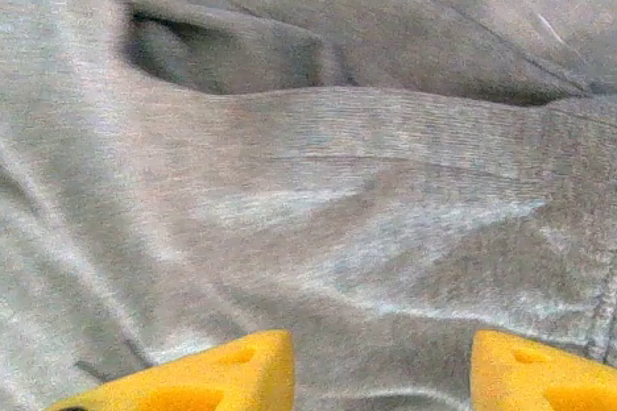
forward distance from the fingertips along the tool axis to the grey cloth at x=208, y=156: 8.3 centimeters
